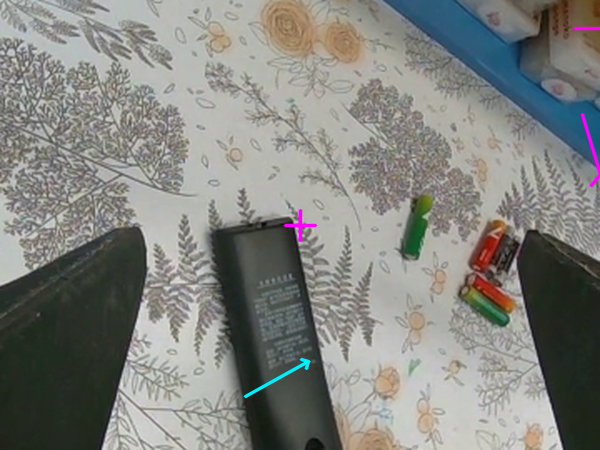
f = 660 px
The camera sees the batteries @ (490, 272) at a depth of forty-five centimetres.
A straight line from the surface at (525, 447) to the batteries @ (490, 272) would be twelve centimetres long.
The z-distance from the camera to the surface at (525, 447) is forty-five centimetres.
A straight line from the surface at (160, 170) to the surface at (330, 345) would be fourteen centimetres long.
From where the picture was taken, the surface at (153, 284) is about thirty-two centimetres away.
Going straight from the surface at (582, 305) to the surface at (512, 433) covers thirty-seven centimetres.
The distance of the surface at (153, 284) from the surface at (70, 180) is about six centimetres.
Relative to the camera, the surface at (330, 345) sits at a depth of thirty-seven centimetres.
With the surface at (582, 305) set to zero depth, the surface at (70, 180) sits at nineteen centimetres.
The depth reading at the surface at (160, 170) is thirty-three centimetres.
